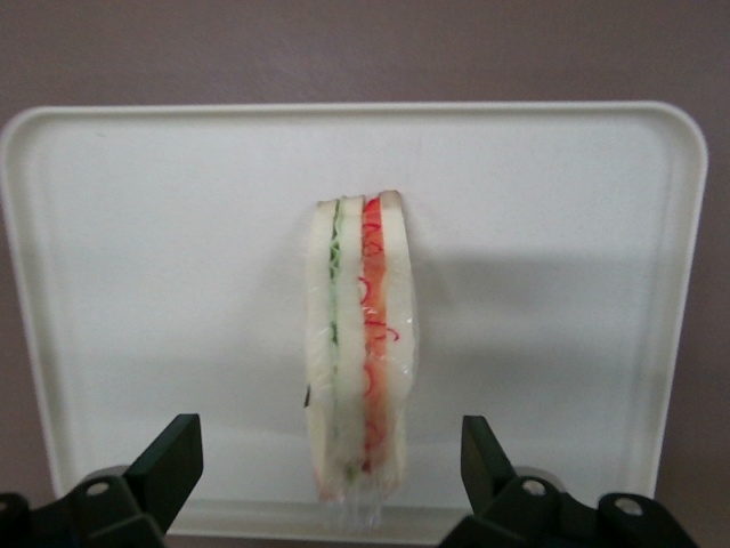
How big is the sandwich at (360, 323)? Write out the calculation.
Physical span ≈ 15.1 cm
Edge pixels: (359, 505), (361, 196)
Apparent span = √((361 - 359)² + (505 - 196)²) = 309 px
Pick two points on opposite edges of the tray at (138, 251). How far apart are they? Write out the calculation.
Physical span ≈ 38.7 cm
Edge pixels: (25, 327), (681, 321)
Apparent span = √((681 - 25)² + (327 - 321)²) = 656 px
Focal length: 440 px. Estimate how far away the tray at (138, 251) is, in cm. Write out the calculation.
Depth = focal length · physical span / apparent span = 440 · 38.7 / 656 = 26.0 cm
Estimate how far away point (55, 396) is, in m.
0.28
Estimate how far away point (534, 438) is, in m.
0.27
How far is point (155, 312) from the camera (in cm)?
26.9
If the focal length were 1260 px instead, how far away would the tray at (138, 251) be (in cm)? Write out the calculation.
Depth = focal length · physical span / apparent span = 1260 · 38.7 / 656 = 74.3 cm
